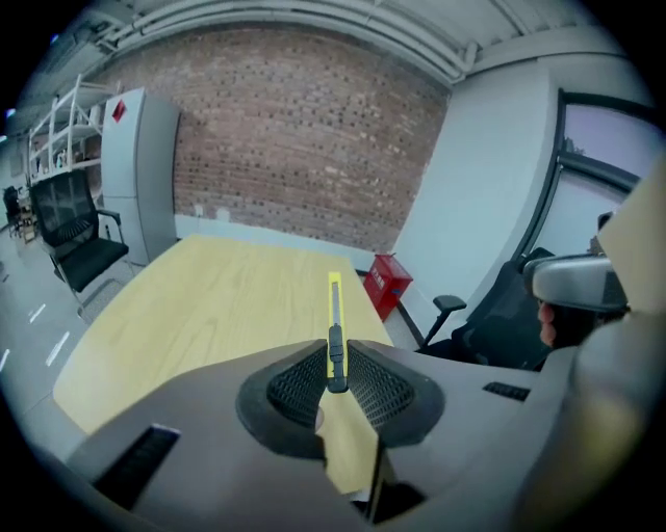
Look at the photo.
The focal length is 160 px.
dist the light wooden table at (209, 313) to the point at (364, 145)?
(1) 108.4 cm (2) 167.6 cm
(2)
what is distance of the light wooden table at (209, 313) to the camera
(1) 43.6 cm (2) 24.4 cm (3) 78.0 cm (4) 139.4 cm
(2)
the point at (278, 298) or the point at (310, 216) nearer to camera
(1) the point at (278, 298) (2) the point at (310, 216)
(1)
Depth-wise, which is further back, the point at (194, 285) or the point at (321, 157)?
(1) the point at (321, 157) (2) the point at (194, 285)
(1)
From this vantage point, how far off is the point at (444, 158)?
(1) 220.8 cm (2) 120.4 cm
(2)
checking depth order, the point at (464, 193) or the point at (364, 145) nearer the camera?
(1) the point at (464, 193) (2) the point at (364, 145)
(1)
